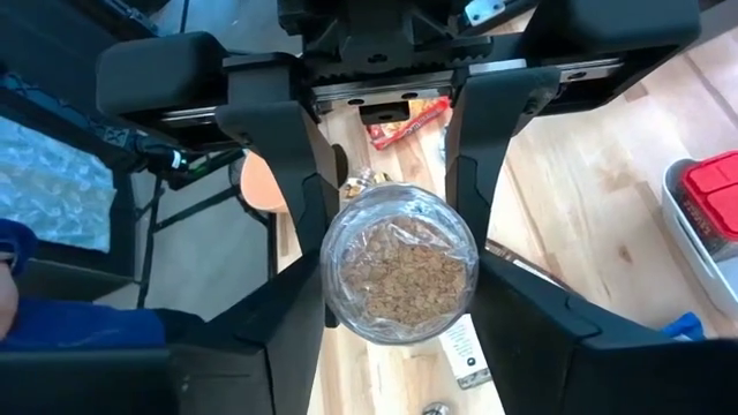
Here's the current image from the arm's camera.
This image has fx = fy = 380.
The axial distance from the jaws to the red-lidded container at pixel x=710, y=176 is 7 inches.
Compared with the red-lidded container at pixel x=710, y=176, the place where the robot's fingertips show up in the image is lower.
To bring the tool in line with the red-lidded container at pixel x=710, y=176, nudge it right.
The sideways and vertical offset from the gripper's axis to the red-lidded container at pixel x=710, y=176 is 10 inches to the right and 1 inch down.
